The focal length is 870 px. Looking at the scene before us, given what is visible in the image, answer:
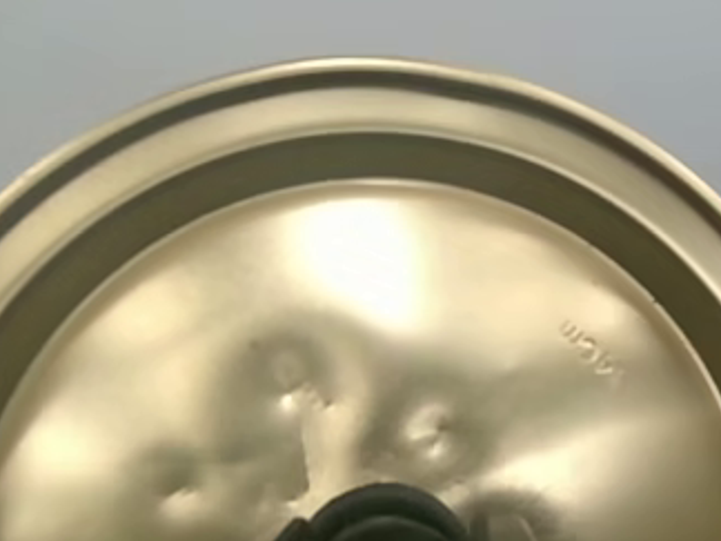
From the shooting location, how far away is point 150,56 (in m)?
0.410

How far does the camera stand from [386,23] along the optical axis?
16.11 inches

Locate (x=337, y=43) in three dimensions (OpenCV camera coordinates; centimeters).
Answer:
(-0.9, -10.4, 41.2)

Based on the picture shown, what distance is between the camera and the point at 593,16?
1.334 ft

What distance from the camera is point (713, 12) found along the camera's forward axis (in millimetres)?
406

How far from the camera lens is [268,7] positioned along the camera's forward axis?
1.344 ft

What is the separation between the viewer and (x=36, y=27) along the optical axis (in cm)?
41.0

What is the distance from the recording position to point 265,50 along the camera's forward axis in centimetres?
41.2

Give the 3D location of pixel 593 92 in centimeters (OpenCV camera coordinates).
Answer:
(11.0, -8.5, 40.7)

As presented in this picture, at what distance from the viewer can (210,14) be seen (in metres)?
0.410

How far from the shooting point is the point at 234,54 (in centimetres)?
41.2
